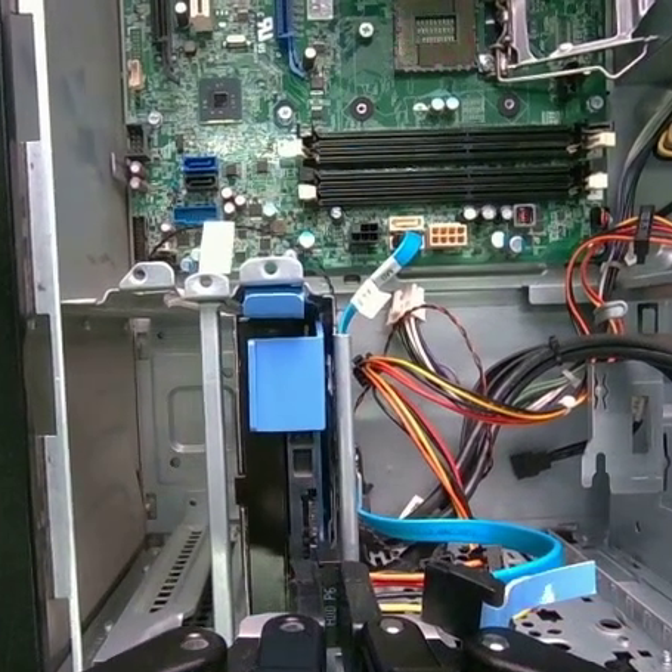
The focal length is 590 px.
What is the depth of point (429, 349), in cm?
31.2
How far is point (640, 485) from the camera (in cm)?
26.3
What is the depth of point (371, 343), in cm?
31.3
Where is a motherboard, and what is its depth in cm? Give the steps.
Location: (337, 126)
Edges: (130, 136), (594, 136)
Apparent size = 594 - 130 = 464 px
Physical size ≈ 22.8 cm
Depth = focal length × physical size / apparent size = 590 × 22.8 / 464 = 29.0 cm
